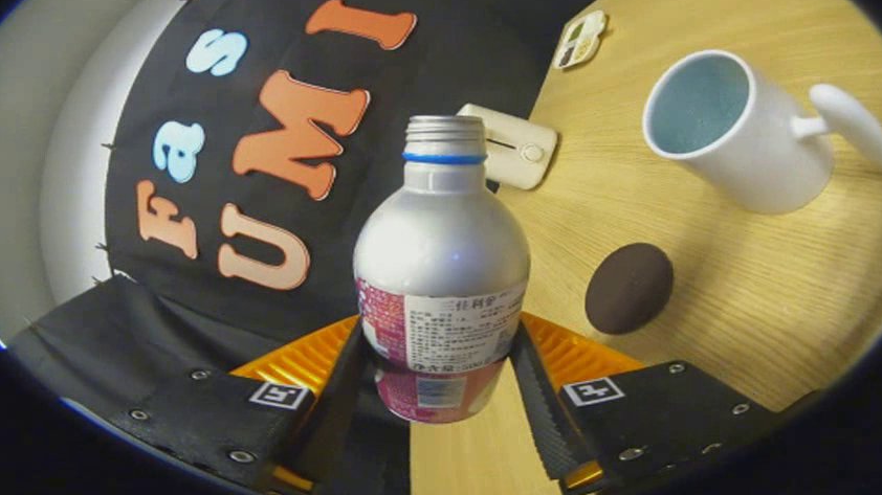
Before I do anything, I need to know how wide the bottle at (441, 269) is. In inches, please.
Somewhere near 2.3 inches.

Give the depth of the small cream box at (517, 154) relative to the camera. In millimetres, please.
About 494 millimetres from the camera.

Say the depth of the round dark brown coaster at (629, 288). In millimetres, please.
265 millimetres, roughly.

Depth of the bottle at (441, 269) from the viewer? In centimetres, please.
I'd say 9.9 centimetres.

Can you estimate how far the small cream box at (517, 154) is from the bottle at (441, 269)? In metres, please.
Around 0.429 metres.

